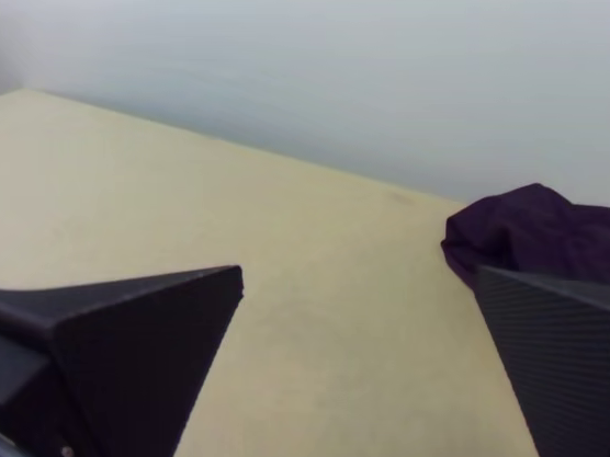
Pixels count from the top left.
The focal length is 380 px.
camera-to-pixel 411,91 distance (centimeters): 50.6
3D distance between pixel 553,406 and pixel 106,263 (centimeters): 32.2
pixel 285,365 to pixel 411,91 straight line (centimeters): 42.7
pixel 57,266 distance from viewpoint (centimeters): 27.5
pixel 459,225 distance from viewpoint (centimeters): 38.3
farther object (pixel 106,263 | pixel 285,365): pixel 106,263
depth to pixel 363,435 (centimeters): 20.2
